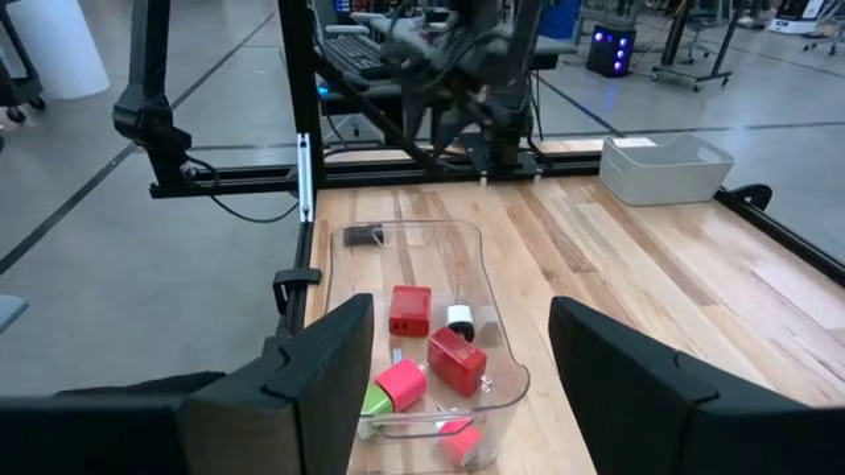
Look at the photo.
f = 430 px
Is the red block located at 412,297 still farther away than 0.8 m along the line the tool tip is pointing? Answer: no
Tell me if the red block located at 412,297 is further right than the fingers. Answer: no
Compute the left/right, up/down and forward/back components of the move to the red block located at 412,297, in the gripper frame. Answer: left 0.022 m / down 0.187 m / forward 0.358 m
